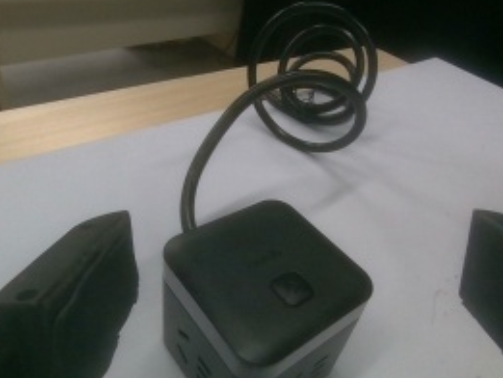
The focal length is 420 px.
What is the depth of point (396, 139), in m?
0.351
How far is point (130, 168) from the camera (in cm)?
26.6
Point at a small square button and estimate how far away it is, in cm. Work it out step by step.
Position in the image: (290, 288)
Edge pixels: (279, 276), (305, 302)
Apparent size = √((305 − 279)² + (302 − 276)²) = 37 px
Real size ≈ 1.2 cm
Distance from the camera = focal length × real size ÷ apparent size = 420 × 1.2 ÷ 37 = 13.6 cm
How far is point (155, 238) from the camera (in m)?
0.226
